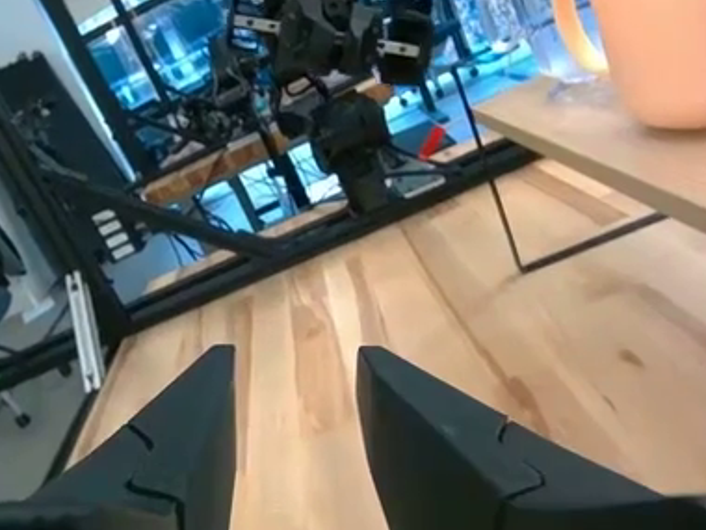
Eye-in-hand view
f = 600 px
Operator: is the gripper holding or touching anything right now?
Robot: no, its fingers are open with nothing between them.
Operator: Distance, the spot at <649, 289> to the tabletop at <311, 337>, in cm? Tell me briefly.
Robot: roughly 26.9 centimeters
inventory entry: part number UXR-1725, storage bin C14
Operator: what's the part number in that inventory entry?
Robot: the part number is UXR-1725.
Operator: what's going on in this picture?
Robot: it's a tilted view past two dark gripper fingers over a wooden table, with a peach mug on a raised shelf at the right and black robotic equipment in the background.
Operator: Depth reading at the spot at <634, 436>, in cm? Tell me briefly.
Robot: 34.5 centimeters, roughly.
